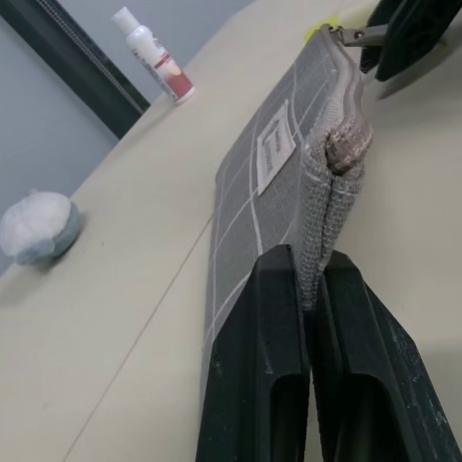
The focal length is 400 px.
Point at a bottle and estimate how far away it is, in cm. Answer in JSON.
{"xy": [143, 43], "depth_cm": 51.9}
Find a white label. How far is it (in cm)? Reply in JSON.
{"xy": [275, 145], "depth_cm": 18.4}
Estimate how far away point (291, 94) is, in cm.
19.0
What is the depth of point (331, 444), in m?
0.064
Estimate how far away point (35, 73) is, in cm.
83.8
